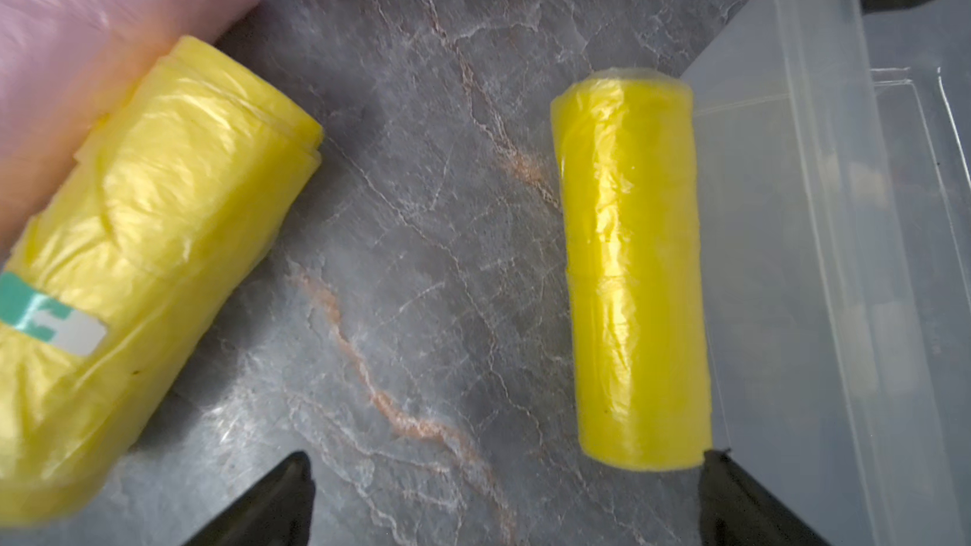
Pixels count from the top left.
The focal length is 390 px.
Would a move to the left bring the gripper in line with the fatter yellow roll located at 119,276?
Yes.

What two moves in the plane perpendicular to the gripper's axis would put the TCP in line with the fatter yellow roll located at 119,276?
4.2 in left and 1.3 in up.

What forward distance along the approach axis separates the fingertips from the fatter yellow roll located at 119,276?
1.3 in.

